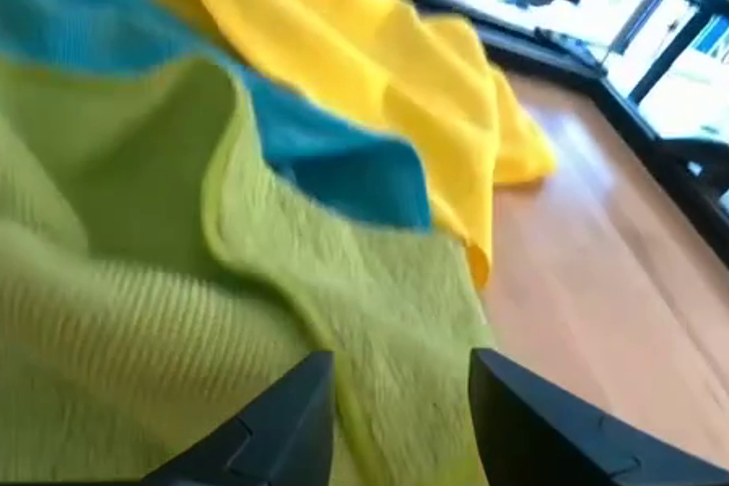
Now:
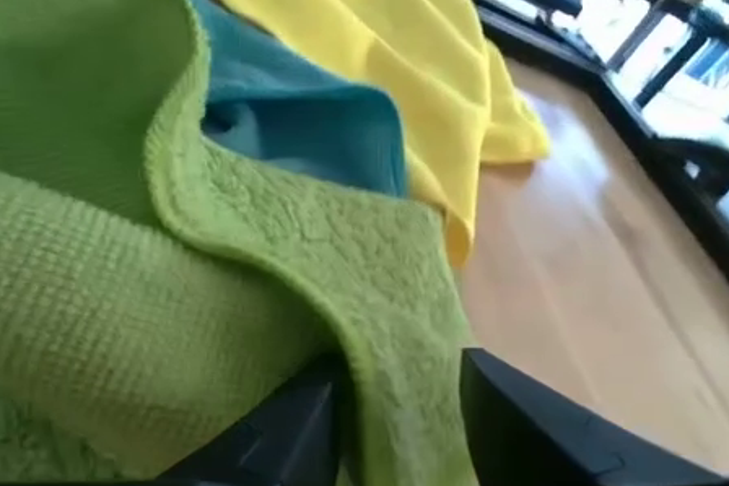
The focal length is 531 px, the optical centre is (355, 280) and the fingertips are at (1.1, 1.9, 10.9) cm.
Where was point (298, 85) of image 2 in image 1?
[330, 142]
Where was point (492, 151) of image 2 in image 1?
[503, 173]
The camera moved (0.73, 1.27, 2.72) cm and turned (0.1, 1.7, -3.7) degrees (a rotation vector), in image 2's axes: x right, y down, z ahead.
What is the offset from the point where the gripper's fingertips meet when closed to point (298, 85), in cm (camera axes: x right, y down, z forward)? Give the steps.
Same point in image 1: (330, 142)
Lens distortion: small
With the camera's turn undone = (330, 142) rotated by (-0.1, -1.7, 3.7) degrees = (323, 141)
Parallax in y = 141 - 85 = 56 px
Pixels from centre = 141 - 280 = -139 px
Depth = (focal length * move down - pixels from centre * move ahead) / parallax = (531 * 1.27 - (-139) * 2.72) / 56 = (674.37 - (-378.08)) / 56 = 1052.45 / 56 = 18.8 cm
Right of the camera = (x - centre x) * depth / focal length = (298 - 355) * 18.8 / 531 = -2.0 cm
Down from the camera = (y - centre y) * depth / focal length = (85 - 280) * 18.8 / 531 = -6.9 cm
Offset = (right, down, depth) - fingertips = (-2.0, -6.9, 18.8) - (1.1, 1.9, 10.9) = (-3.1, -8.8, 7.9) cm
Between the fingers? no
